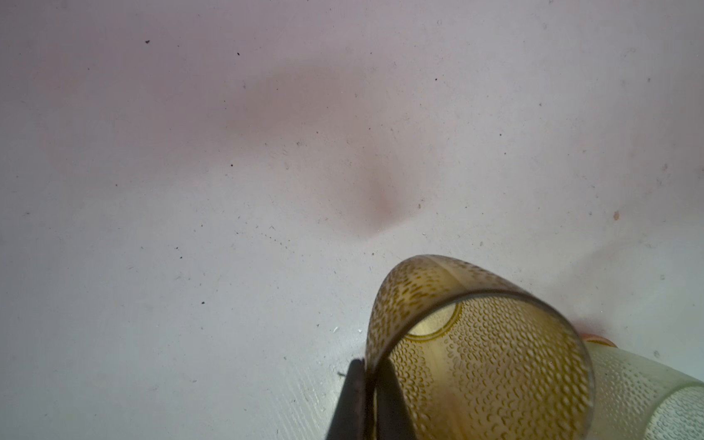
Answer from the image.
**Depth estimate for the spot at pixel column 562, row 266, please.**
It's about 0.237 meters away.

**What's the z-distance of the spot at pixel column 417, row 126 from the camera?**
It's roughly 0.222 meters from the lens.

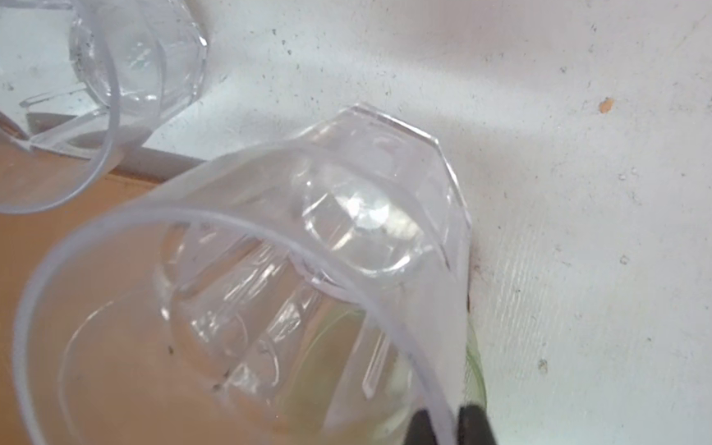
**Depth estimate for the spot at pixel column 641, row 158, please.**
It's about 0.251 meters away.

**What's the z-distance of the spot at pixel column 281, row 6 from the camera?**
It's roughly 0.256 meters from the lens.

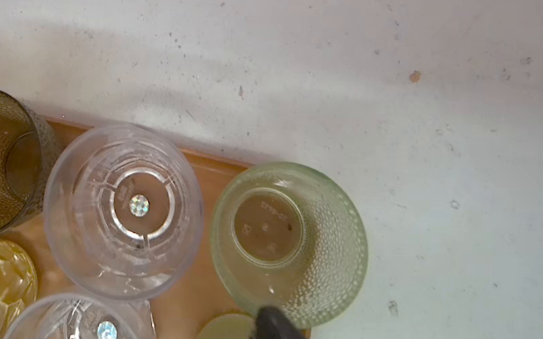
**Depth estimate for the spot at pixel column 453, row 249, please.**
It's about 0.346 meters away.

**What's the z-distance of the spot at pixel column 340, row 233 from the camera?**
It's roughly 0.262 meters from the lens.

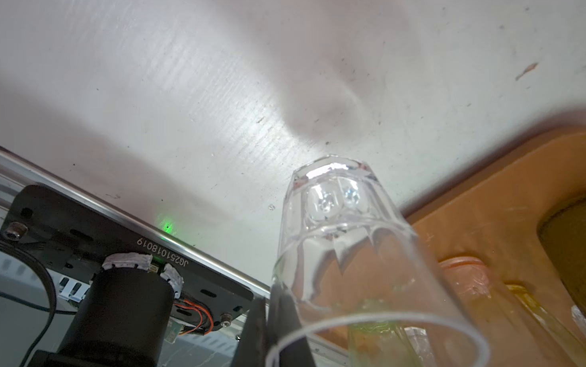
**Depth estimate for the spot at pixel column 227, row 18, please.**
It's about 0.120 meters away.

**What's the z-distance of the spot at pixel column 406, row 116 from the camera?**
It's roughly 0.161 meters from the lens.

